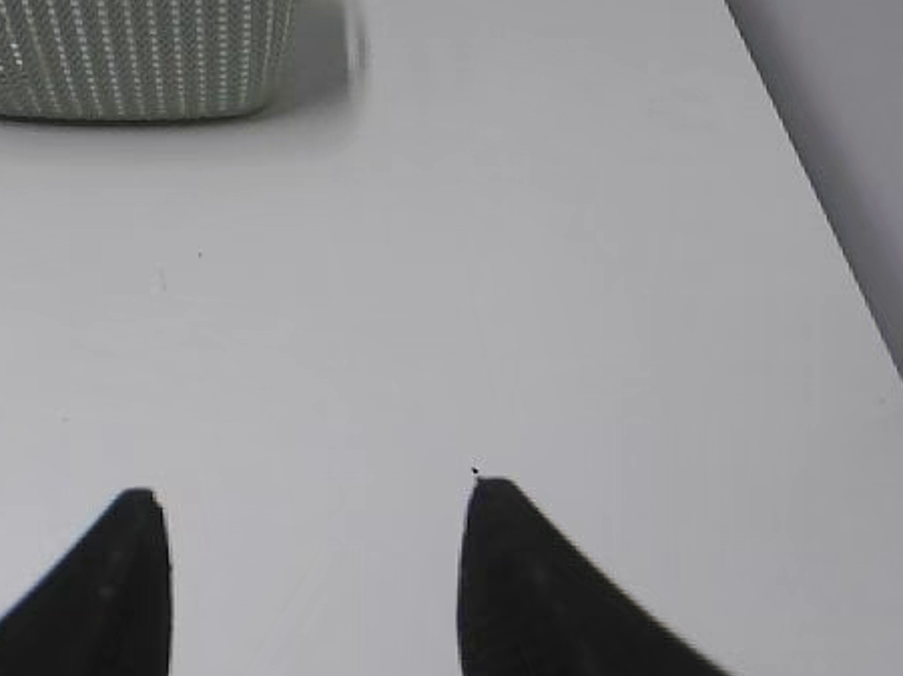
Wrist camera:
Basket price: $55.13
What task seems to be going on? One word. Unclear
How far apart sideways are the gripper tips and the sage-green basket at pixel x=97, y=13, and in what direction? 94 millimetres left
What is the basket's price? It is $55.13
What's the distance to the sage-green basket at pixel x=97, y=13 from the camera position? approx. 447 millimetres
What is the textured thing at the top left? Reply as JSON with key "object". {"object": "basket"}
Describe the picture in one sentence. Two dark gripper fingers reach over a mostly bare, pale surface, with part of a grey-green woven-look basket at the top left.
